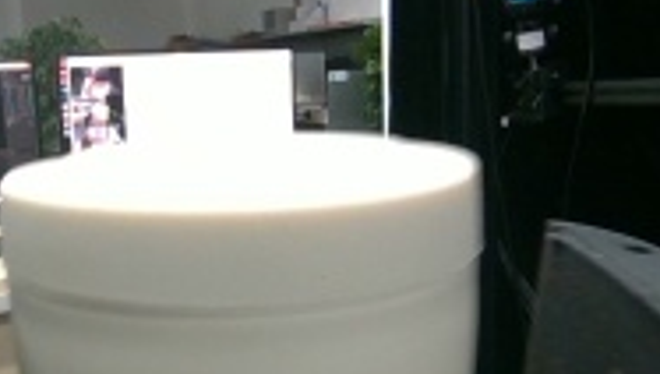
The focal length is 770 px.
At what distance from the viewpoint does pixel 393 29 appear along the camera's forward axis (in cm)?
117.4

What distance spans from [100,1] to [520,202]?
4109 mm

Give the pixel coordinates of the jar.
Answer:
(241, 319)

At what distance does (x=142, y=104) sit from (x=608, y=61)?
95.0 cm

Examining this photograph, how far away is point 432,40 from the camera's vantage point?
118.4 centimetres

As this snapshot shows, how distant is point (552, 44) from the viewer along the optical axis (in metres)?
1.13

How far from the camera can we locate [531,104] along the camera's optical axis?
1140 mm

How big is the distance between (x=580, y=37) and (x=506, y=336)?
459 mm

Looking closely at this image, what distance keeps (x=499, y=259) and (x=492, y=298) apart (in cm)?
6.3

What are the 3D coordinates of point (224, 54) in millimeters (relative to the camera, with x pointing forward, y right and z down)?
(1772, -249, -306)

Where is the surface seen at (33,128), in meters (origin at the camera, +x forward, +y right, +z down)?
(1.598, -0.647, -0.129)

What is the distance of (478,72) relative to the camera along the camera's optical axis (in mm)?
1139

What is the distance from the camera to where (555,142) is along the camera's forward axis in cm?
115.0

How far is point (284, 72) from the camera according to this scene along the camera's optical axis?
6.171 ft

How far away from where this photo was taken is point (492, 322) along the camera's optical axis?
1238mm
